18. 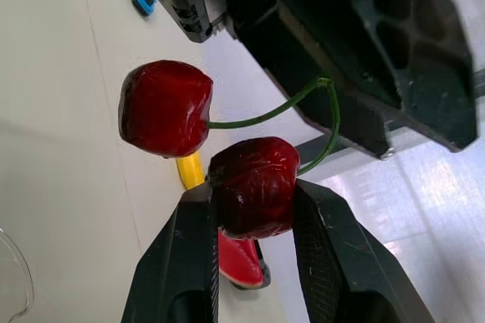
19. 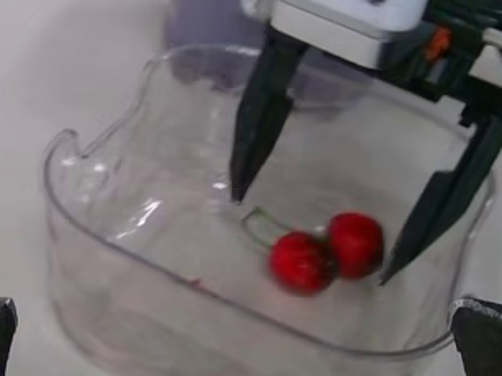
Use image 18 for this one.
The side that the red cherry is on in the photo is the left.
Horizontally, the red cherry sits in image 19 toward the right.
